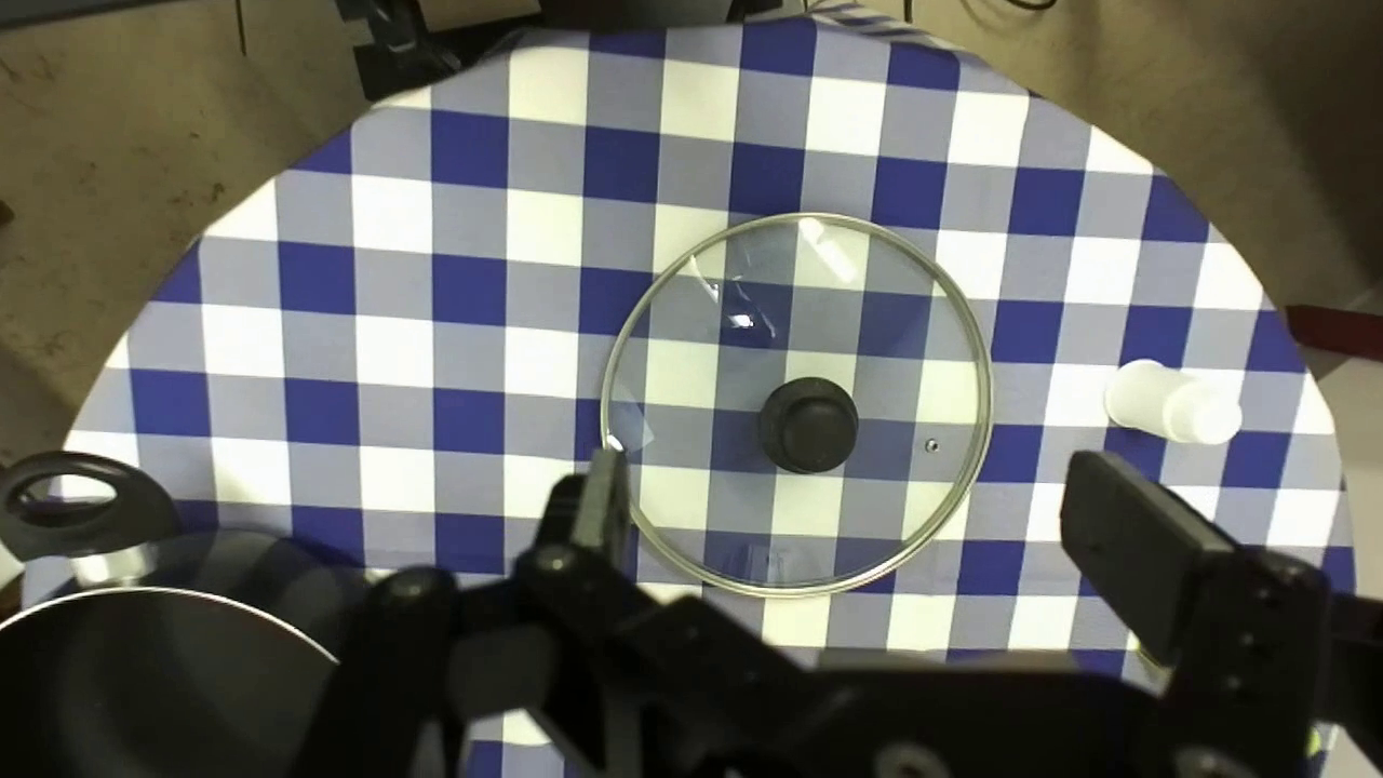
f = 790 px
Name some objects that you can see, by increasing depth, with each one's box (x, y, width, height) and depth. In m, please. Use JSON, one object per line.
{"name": "glass pot lid", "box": [601, 213, 391, 383], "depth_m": 0.455}
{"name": "checkered tablecloth", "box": [68, 8, 1286, 670], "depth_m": 0.480}
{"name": "black cooking pot", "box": [0, 452, 366, 326], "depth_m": 0.501}

